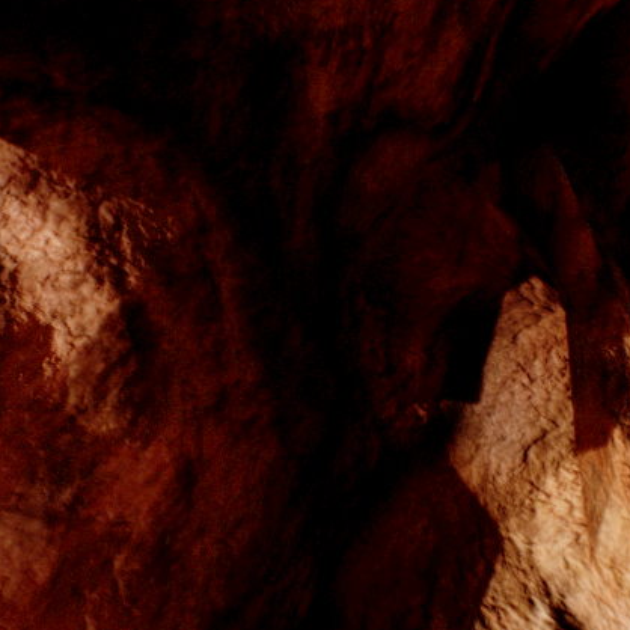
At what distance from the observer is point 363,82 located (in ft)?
12.0

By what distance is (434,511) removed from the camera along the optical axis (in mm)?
3409

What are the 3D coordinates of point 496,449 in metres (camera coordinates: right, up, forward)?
(1.48, -1.10, 3.71)

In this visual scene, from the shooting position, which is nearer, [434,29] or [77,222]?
[77,222]

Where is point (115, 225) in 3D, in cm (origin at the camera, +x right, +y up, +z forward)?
(-97, 42, 253)

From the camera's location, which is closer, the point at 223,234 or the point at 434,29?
the point at 223,234

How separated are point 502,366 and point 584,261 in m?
1.96

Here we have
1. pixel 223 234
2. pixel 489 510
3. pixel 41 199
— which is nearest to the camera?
pixel 41 199

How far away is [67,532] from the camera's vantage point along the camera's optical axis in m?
2.00

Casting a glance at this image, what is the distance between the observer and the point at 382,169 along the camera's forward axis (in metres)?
3.91

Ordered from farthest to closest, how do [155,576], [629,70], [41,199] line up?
1. [629,70]
2. [41,199]
3. [155,576]

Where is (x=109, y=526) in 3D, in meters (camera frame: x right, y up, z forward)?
(-0.88, -0.92, 2.09)

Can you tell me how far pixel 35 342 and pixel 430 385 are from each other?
261 cm

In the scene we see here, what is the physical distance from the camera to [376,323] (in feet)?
12.2

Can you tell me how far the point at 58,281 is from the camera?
223cm

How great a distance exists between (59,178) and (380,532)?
9.38ft

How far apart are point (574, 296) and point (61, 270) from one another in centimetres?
440

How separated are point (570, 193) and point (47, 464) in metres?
5.51

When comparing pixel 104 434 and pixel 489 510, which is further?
pixel 489 510

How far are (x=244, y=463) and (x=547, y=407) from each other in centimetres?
260

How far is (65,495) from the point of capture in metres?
2.03

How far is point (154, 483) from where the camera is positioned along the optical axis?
7.30 ft

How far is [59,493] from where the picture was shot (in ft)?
6.62
